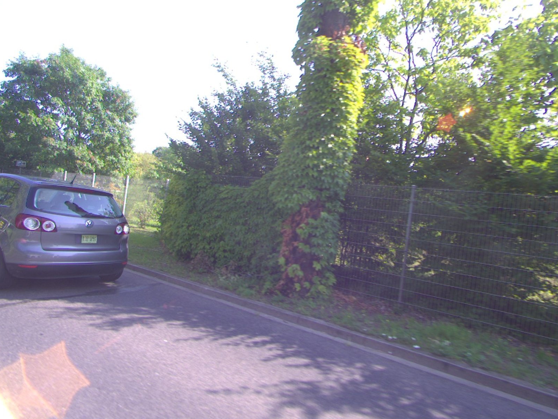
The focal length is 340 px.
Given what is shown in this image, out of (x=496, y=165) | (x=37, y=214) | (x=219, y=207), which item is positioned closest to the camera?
(x=37, y=214)

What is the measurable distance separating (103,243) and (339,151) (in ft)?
12.2

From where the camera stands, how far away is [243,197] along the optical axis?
7353 mm

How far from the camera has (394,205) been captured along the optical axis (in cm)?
780

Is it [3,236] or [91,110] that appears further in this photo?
[91,110]

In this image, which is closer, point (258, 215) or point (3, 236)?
point (3, 236)

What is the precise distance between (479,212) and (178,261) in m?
6.30

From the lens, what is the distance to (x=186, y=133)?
8419mm

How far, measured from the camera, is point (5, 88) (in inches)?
682

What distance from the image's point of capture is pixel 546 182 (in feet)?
15.1

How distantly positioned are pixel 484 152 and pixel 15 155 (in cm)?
2318

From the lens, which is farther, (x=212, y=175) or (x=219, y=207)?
(x=212, y=175)

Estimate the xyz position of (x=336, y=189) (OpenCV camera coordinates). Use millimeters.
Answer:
(951, -319, 5608)

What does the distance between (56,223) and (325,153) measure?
3.83 metres

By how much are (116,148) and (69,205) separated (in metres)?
17.0

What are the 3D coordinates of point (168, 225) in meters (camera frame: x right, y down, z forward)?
(-3.21, 0.45, 10.23)

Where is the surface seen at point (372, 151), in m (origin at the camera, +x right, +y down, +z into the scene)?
(2.07, -1.24, 7.57)

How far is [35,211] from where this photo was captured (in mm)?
4567

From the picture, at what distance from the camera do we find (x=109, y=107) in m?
20.6

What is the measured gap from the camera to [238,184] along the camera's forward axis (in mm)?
7939

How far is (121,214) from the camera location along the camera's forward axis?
18.6ft

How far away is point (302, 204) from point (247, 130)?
4162mm

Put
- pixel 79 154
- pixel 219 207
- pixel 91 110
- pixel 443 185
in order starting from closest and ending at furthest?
pixel 443 185 → pixel 219 207 → pixel 79 154 → pixel 91 110
